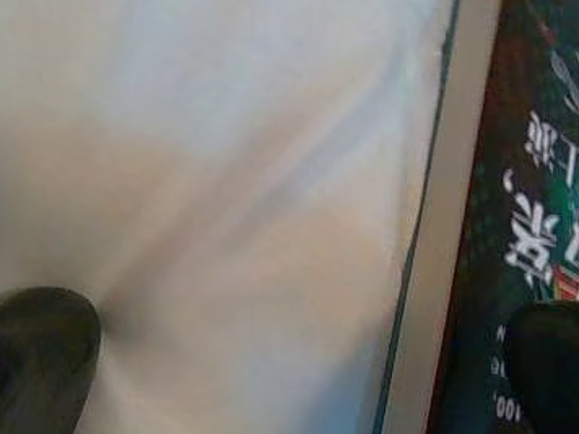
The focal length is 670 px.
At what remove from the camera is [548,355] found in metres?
0.089

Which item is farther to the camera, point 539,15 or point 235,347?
point 539,15

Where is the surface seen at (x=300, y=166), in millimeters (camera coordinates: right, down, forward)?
(2, -8, 114)

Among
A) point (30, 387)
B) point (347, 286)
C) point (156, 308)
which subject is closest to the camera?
point (30, 387)

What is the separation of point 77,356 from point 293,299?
0.040 metres

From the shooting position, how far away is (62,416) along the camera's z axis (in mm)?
83

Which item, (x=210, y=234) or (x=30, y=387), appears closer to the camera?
(x=30, y=387)

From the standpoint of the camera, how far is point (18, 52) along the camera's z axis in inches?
3.45

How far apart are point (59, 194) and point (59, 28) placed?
0.023 m

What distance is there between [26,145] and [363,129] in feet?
0.192

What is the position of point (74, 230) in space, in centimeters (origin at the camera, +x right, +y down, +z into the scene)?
(-3.0, 0.2, 9.2)

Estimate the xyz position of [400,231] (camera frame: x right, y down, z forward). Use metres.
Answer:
(0.020, 0.003, 0.125)

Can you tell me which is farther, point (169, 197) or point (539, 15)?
point (539, 15)

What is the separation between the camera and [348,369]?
0.119 m

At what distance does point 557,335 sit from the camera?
0.287 feet

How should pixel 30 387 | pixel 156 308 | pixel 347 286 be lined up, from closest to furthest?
pixel 30 387, pixel 156 308, pixel 347 286

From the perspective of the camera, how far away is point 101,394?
0.309 ft

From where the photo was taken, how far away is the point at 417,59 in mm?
130

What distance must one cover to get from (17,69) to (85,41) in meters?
0.011

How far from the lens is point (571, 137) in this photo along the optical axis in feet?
0.457

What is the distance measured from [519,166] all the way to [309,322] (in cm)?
4.9

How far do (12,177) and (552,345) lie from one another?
0.244 feet

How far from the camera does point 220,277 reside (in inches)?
4.13
